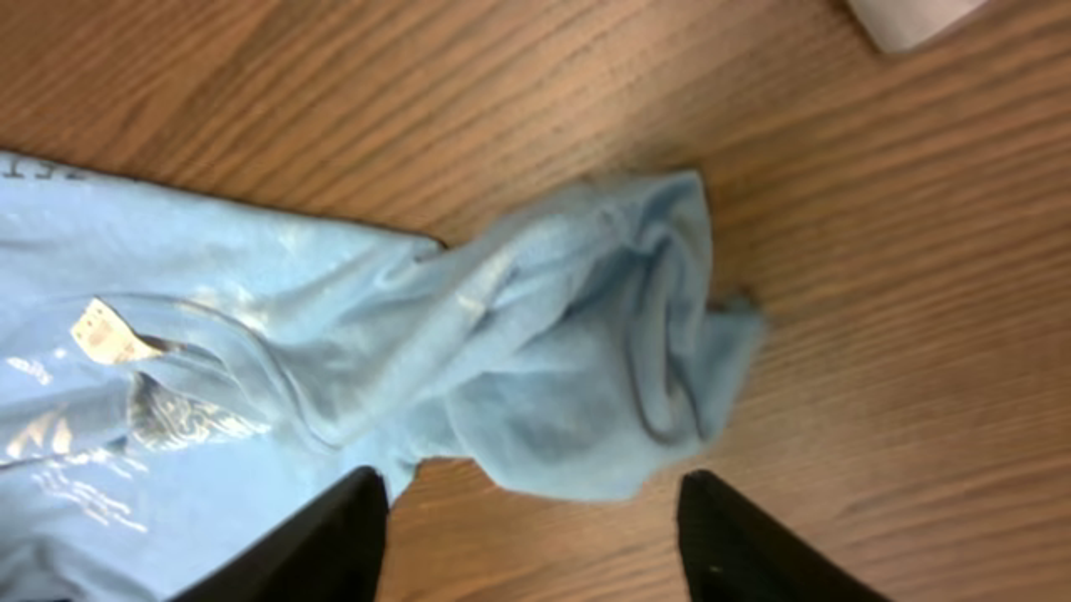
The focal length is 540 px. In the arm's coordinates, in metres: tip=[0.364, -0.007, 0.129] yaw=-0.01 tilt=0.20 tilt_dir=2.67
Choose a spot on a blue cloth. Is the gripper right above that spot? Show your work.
Blue cloth: at (526, 350)
Going straight down, the gripper lands at: (589, 285)
Gap right in the picture ~ -0.025 m
Gap up in the picture ~ -0.029 m
Picture right, in the arm's axes = (cos(yaw), sin(yaw)) = (cos(-0.01), sin(-0.01)) = (1.000, -0.010)
Picture up, in the arm's axes = (-sin(yaw), cos(yaw)) = (0.010, 1.000)
Move = gap right * picture right + gap up * picture up = -0.025 * (1.000, -0.010) + (-0.029) * (0.010, 1.000) = (-0.025, -0.029) m
Goal = tip + move = (0.364, -0.007) + (-0.025, -0.029) = (0.339, -0.036) m
Length of the move = sqrt((-0.025)**2 + (-0.029)**2) = 0.038 m
Lined up (within 0.02 m)? 0.038 >= 0.02, so no
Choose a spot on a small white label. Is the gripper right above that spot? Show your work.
Small white label: at (102, 333)
Going straight down, the gripper lands at: (589, 285)
Gap right in the picture ~ -0.259 m
Gap up in the picture ~ -0.049 m
Picture right, in the arm's axes = (cos(yaw), sin(yaw)) = (cos(-0.01), sin(-0.01)) = (1.000, -0.010)
Picture up, in the arm's axes = (-sin(yaw), cos(yaw)) = (0.010, 1.000)
Move = gap right * picture right + gap up * picture up = -0.259 * (1.000, -0.010) + (-0.049) * (0.010, 1.000) = (-0.259, -0.046) m
Goal = tip + move = (0.364, -0.007) + (-0.259, -0.046) = (0.105, -0.053) m
Length of the move = sqrt((-0.259)**2 + (-0.046)**2) = 0.263 m
Lined up (within 0.02 m)? 0.263 >= 0.02, so no
